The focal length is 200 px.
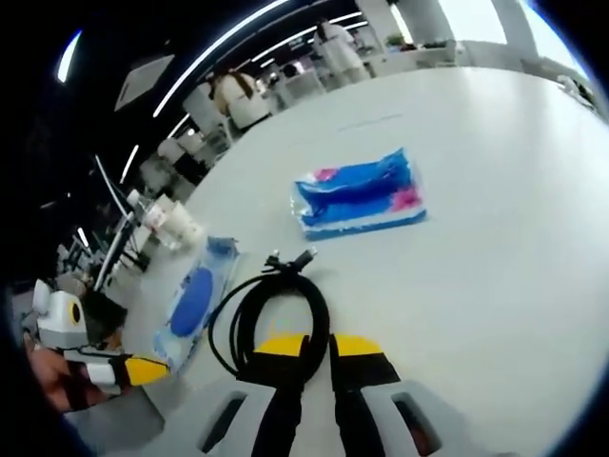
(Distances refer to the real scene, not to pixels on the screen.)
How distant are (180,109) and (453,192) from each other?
5274 millimetres

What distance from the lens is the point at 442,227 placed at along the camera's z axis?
14.5 centimetres

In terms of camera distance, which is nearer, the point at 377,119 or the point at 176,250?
the point at 377,119

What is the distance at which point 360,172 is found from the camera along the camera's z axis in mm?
234

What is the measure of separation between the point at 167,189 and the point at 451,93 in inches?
193.53

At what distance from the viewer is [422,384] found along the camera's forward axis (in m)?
0.09

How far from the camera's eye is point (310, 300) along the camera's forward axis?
150mm

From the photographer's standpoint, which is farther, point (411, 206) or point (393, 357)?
point (411, 206)

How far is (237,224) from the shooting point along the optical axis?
1.018 feet

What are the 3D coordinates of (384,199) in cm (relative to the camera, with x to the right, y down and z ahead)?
(7.2, -3.8, 19.2)

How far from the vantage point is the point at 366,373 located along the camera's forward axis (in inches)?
2.57

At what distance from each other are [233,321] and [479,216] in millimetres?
249

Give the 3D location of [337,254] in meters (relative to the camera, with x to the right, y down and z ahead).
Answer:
(0.022, 0.016, 0.182)

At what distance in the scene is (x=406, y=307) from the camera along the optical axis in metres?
0.12

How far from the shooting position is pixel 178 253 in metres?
0.38

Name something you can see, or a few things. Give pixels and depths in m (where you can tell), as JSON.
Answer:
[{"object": "wipes pack", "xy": [193, 300], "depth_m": 0.229}, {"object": "small packet", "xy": [360, 193], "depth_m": 0.199}, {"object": "cable", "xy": [271, 314]}]

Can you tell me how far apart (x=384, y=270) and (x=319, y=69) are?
3027 millimetres

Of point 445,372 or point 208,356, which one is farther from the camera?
point 208,356
